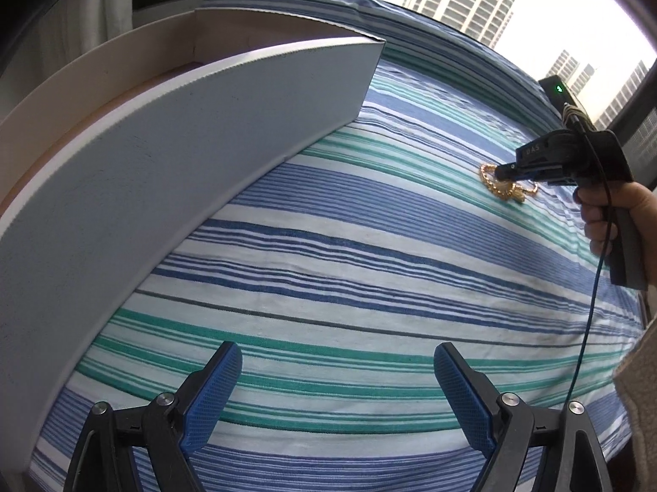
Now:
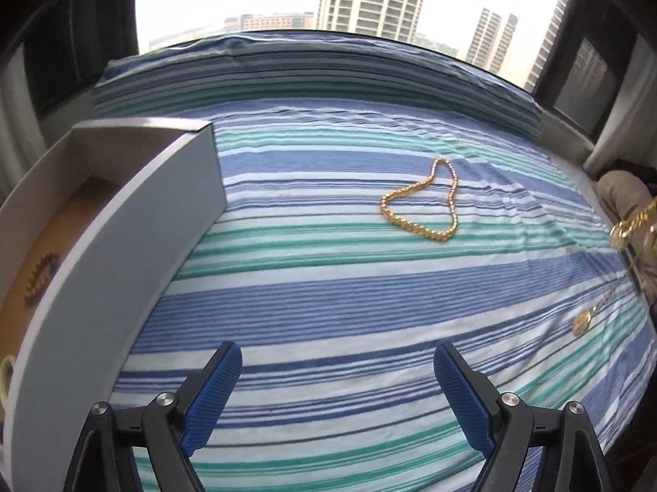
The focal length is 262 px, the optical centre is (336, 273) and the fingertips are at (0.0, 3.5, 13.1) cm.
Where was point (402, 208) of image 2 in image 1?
[495, 179]
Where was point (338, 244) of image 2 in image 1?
[452, 182]
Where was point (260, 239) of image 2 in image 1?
[390, 152]
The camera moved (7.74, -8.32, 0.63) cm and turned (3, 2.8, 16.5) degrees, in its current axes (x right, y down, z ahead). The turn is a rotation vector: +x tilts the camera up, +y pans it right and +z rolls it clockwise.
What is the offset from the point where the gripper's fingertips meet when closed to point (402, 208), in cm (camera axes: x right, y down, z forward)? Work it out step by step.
Match in image 1: (495, 179)
Lens distortion: too large to triangulate
Depth: about 28.4 cm
Right of the camera: about 7.5 cm
Down from the camera: about -7.4 cm
Offset = (right, down, depth) - fingertips = (7.5, -7.4, 28.4) - (0.0, 3.5, 13.1) = (7.5, -10.9, 15.3) cm
Between the fingers? no
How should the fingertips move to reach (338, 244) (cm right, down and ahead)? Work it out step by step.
Match in image 1: (452, 182)
Lens distortion: too large to triangulate
Depth: about 24.3 cm
Right of the camera = (x - centre x) * depth / focal length = (338 - 336) * 24.3 / 262 = 0.2 cm
Down from the camera = (y - centre y) * depth / focal length = (244 - 273) * 24.3 / 262 = -2.7 cm
Offset = (right, down, depth) - fingertips = (0.2, -2.7, 24.3) - (0.0, 3.5, 13.1) = (0.2, -6.2, 11.2) cm
Between the fingers? no
